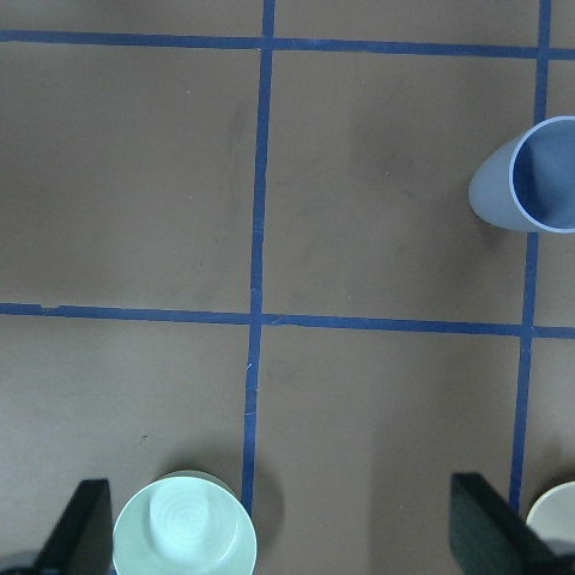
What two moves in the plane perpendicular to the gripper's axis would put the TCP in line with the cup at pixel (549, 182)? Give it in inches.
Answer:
9.5 in right, then 4.5 in up
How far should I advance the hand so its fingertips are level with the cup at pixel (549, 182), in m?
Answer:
0.309 m
